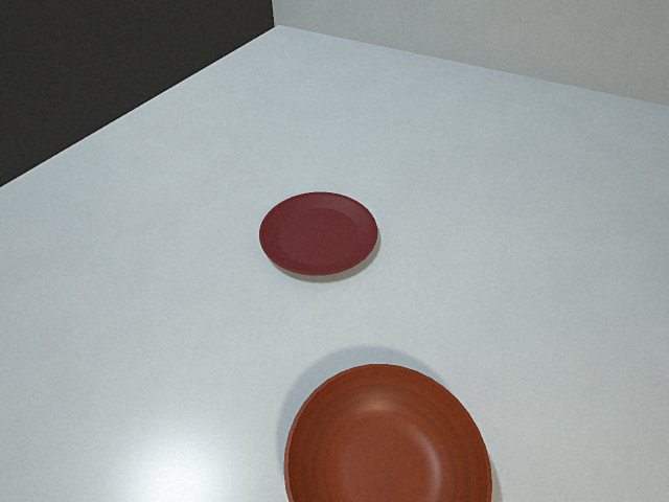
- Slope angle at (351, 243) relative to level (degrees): 2 degrees
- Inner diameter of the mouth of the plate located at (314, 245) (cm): 13.0 cm
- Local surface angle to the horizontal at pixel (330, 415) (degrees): 42 degrees
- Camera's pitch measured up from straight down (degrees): 43 degrees
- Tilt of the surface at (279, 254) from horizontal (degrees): 21 degrees
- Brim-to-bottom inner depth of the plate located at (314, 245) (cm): 0.8 cm
